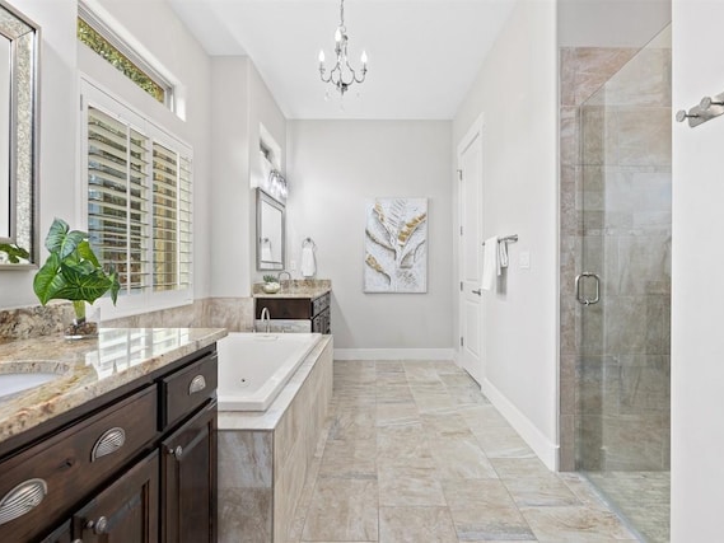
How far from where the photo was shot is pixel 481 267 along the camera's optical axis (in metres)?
3.98

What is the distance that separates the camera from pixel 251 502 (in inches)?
64.6

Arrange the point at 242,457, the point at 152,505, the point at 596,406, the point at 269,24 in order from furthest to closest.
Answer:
the point at 269,24 → the point at 596,406 → the point at 242,457 → the point at 152,505

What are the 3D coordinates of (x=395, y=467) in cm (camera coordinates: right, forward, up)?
(18, 242, -105)

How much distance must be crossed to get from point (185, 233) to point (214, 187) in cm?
64

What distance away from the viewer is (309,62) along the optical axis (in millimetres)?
3827

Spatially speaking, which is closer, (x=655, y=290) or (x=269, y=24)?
(x=655, y=290)

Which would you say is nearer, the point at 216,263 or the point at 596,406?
the point at 596,406

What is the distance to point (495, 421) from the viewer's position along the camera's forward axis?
3.13 metres

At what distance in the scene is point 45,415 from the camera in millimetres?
719

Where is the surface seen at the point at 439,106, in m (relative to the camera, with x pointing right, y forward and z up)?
(0.83, 4.76, 1.75)

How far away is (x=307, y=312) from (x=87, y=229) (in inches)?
76.6

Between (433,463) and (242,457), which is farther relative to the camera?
(433,463)

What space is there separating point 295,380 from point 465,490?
3.25 feet

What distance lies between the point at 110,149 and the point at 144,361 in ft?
5.65

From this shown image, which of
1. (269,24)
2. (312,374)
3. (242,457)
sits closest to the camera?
(242,457)

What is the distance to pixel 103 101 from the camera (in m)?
2.28

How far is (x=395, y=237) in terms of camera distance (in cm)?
519

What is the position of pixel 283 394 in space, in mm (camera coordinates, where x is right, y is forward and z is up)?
(-362, 2098, -570)

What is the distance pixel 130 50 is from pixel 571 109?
2.51 m

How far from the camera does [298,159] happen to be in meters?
5.23

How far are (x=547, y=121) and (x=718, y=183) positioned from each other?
142 centimetres

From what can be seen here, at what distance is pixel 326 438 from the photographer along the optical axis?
2.83 meters
